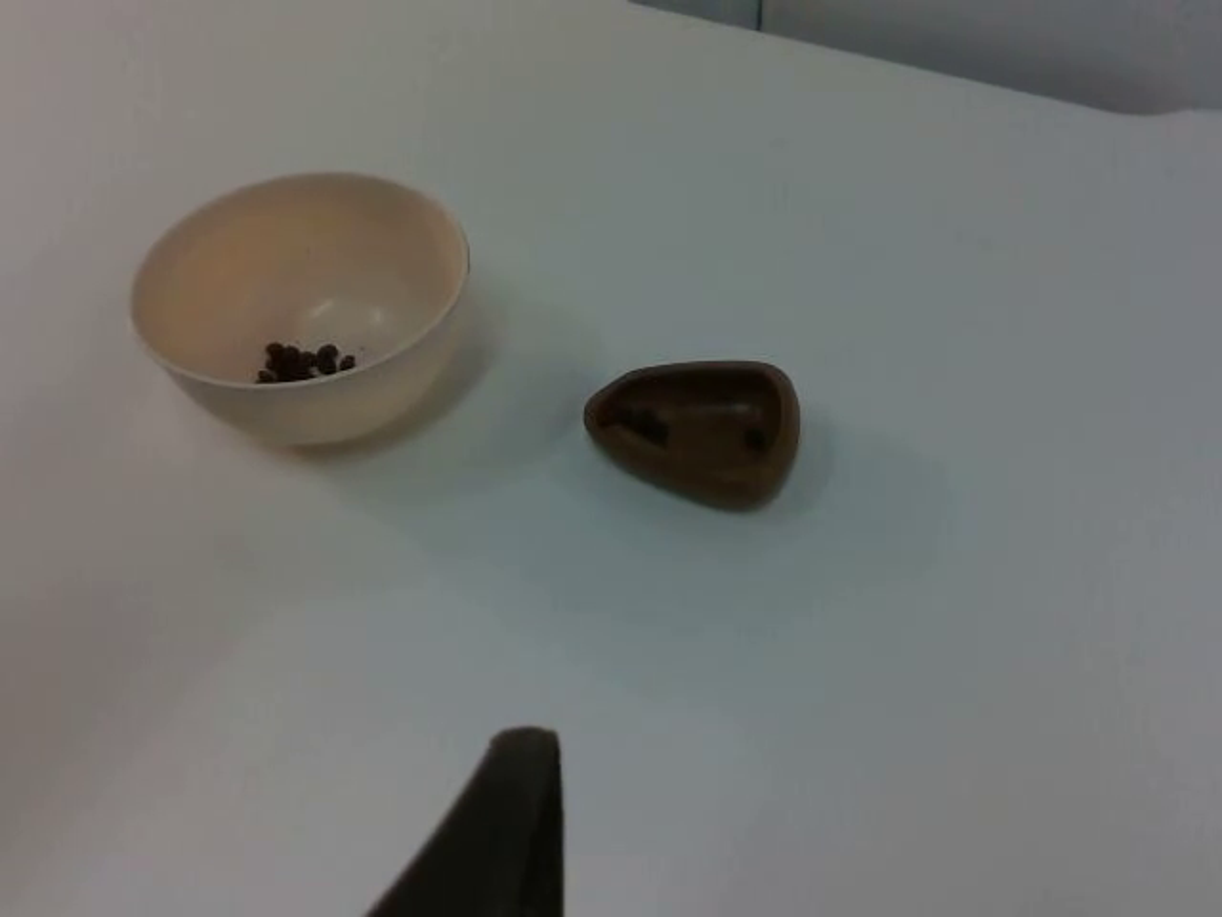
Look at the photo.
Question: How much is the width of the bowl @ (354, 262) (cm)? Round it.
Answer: approximately 14 centimeters

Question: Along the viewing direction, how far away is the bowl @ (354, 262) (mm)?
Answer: approximately 574 millimeters

